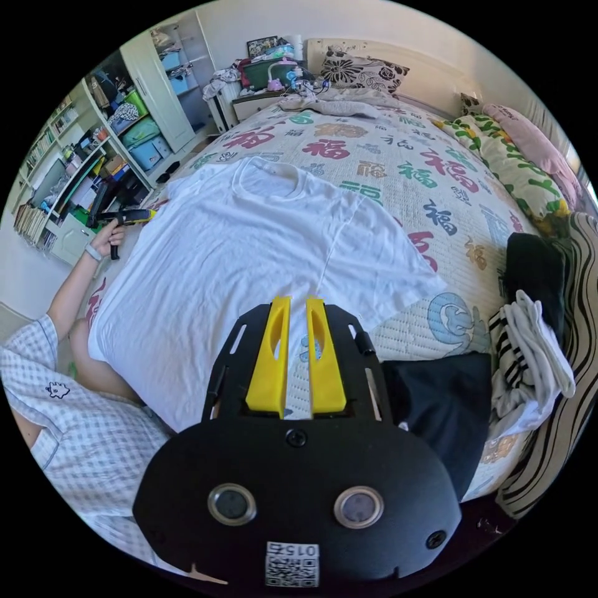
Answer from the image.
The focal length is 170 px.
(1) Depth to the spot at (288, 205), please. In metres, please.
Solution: Its depth is about 0.295 metres.
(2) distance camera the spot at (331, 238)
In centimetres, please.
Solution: Depth: 27.3 centimetres.
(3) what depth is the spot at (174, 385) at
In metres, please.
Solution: Roughly 0.230 metres.
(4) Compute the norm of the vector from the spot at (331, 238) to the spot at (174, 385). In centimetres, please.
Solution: Somewhere around 36.3 centimetres.
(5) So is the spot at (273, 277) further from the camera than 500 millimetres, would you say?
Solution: No.
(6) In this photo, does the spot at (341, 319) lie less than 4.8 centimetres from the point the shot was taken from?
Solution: No.
